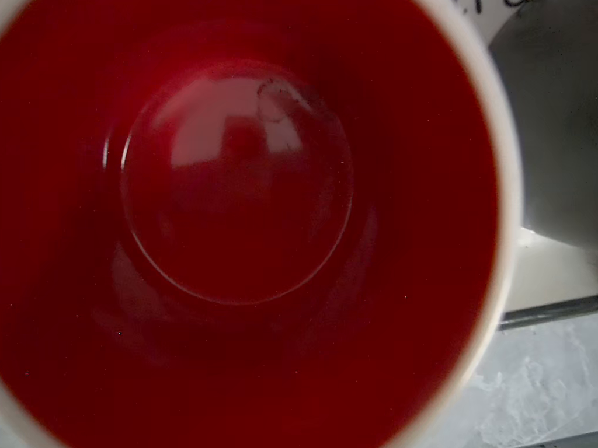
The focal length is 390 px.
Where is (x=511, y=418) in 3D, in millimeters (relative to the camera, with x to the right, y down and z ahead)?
(90, 78, 173)

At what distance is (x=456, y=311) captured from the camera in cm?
6.9

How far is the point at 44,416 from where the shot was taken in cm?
5.8

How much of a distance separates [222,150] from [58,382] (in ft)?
0.253

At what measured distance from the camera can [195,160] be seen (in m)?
0.123

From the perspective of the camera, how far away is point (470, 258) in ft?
0.223

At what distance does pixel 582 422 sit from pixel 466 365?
161mm

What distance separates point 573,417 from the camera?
177mm

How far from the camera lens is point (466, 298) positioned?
0.068 metres

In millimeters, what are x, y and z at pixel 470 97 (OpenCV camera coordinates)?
(24, -16, 58)

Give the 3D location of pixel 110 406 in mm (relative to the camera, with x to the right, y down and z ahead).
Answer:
(-36, 32, 70)

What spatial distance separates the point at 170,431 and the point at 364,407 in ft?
0.123

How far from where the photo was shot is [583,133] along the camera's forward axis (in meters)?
0.096

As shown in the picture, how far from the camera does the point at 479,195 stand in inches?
2.55

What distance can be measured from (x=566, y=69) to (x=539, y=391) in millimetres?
129

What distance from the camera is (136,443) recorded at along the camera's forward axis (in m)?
0.067

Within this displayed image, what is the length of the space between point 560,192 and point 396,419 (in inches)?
3.01
